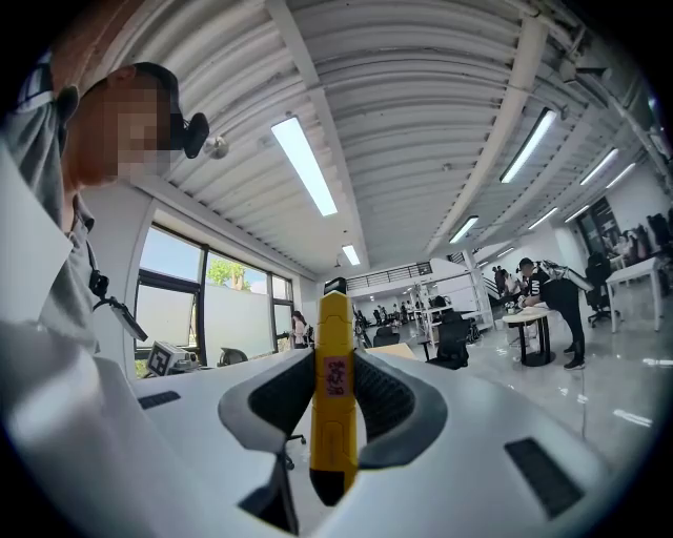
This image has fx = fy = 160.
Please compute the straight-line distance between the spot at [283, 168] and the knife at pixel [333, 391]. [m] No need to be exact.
2.0 meters

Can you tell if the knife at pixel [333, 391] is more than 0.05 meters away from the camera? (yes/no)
yes

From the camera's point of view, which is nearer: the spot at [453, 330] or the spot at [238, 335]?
the spot at [453, 330]

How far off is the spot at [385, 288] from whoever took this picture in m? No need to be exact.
5.2 meters

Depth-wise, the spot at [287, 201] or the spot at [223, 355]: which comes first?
the spot at [223, 355]

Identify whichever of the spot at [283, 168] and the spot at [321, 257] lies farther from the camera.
the spot at [321, 257]

